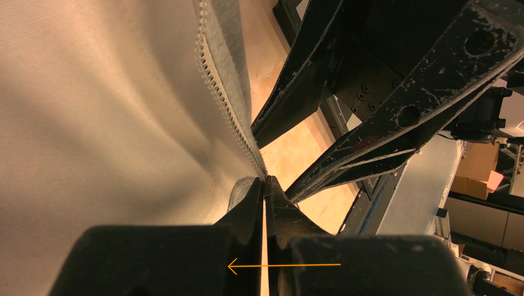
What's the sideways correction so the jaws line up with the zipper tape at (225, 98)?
left by 1.8 cm
